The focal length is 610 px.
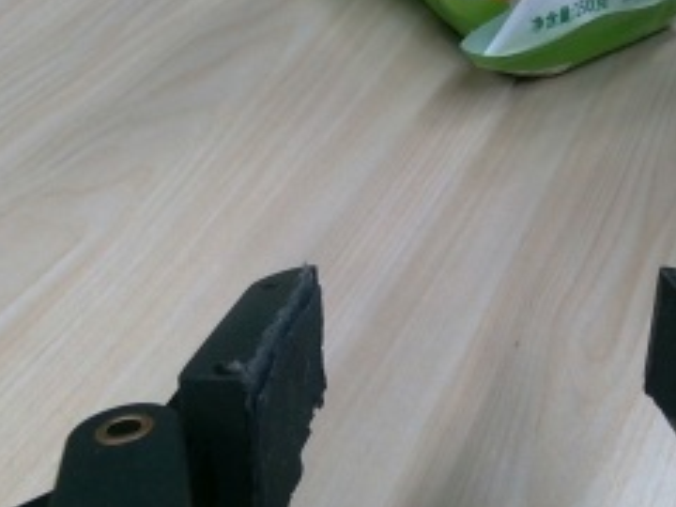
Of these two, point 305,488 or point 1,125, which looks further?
point 1,125

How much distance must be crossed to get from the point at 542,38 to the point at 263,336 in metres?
0.176

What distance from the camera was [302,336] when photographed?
0.087 metres

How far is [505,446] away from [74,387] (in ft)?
0.384

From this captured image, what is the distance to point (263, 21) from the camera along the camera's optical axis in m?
0.272

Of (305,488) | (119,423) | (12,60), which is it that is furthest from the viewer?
(12,60)

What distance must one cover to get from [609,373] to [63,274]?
0.166m

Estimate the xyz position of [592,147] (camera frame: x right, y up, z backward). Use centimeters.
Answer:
(9.6, 4.0, -21.9)

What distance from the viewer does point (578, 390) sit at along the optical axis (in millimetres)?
163

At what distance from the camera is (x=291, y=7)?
0.914ft

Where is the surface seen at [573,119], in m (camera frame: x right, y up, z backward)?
(0.092, 0.052, -0.229)

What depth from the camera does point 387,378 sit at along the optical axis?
17.0 centimetres

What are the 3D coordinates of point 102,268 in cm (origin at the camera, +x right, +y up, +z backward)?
(-7.1, -0.5, -19.9)

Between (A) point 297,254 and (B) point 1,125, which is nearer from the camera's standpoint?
(A) point 297,254

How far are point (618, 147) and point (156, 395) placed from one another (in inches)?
7.05

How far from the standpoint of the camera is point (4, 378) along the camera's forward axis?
178 mm

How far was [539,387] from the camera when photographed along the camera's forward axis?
16.5cm

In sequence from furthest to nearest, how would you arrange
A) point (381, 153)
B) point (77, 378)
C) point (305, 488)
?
point (381, 153), point (77, 378), point (305, 488)

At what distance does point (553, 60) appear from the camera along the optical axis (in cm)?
22.3

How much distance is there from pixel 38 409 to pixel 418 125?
0.152m

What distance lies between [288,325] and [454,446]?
92 millimetres

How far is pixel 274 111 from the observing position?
238mm

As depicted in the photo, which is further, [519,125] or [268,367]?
[519,125]
